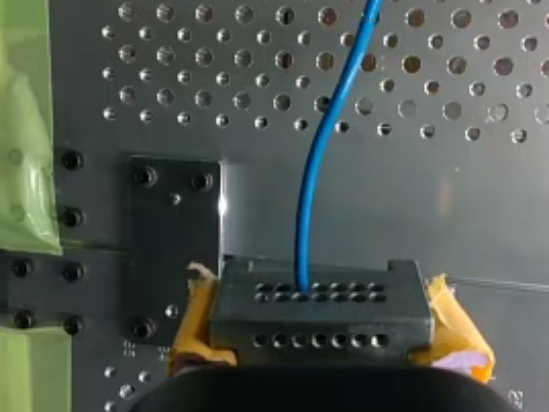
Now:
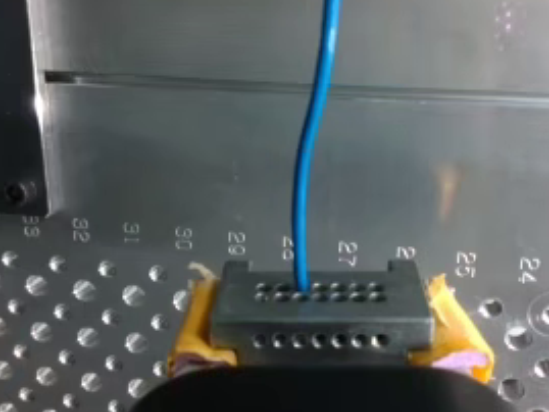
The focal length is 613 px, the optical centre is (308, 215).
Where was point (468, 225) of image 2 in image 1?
[516, 371]
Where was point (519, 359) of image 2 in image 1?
out of view
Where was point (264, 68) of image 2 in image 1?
[377, 260]
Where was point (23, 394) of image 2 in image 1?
out of view
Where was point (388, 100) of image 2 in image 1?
[461, 286]
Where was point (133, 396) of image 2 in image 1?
out of view
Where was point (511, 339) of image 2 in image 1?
out of view
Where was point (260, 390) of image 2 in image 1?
on the gripper
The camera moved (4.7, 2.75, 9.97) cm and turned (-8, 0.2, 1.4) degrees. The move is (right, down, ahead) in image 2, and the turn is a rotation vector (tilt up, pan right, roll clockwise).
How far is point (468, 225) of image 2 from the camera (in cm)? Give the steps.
Same point in image 1: (516, 371)
Lens distortion: small
Corrected for the turn = (516, 371) rotated by (8, -0.2, -1.4) degrees = (511, 277)
Shift in y = 277 − 225 = 52 px
Pixels from centre = 277 − 215 = 62 px
Depth = (focal length × move down − pixels from centre × move ahead) / shift = (613 × 2.75 − 62 × 9.97) / 52 = (1685.75 − 618.14) / 52 = 1067.61 / 52 = 20.5 cm
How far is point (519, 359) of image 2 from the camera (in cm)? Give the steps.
Same point in image 1: out of view, so can't triangulate
Estimated depth ≈ 21.2 cm
